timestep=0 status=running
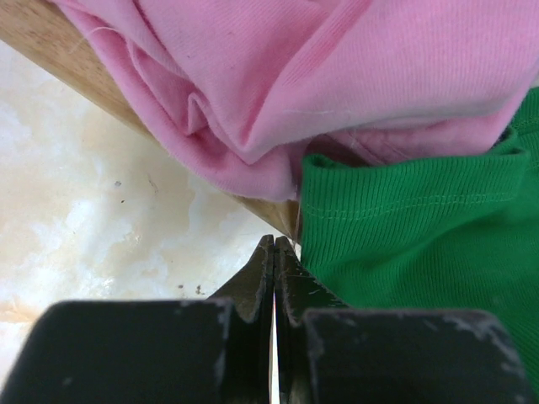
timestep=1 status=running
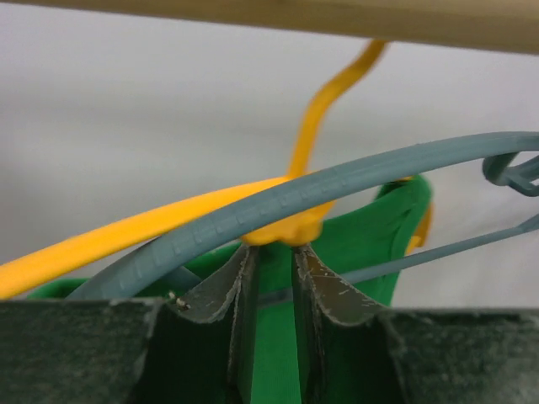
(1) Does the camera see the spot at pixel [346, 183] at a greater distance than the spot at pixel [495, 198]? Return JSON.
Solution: {"result": false}
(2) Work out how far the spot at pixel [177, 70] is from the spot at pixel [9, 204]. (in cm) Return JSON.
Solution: {"result_cm": 17.4}
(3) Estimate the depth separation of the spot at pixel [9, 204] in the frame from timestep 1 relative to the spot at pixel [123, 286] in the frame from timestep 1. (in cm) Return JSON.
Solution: {"result_cm": 17.0}
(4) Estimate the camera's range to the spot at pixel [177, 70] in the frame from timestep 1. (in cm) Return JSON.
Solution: {"result_cm": 24.3}
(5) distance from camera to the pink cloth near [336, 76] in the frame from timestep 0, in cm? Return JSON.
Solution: {"result_cm": 6.9}
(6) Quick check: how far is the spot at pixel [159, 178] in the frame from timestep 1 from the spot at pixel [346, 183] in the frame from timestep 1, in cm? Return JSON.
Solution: {"result_cm": 20.3}
